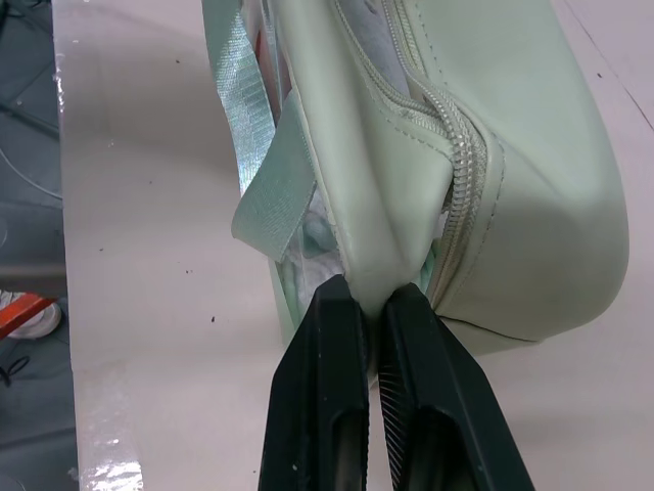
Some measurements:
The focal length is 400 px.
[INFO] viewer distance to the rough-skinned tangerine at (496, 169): No rough-skinned tangerine in this image
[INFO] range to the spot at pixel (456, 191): 8.6 cm
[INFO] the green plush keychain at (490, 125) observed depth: Not in frame
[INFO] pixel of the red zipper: Can't see any red zipper
